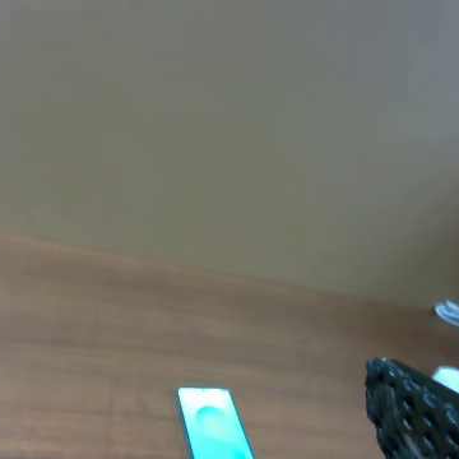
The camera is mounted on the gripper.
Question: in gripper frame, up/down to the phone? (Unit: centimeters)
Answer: 31.8 centimeters down.

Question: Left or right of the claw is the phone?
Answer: The phone? right.

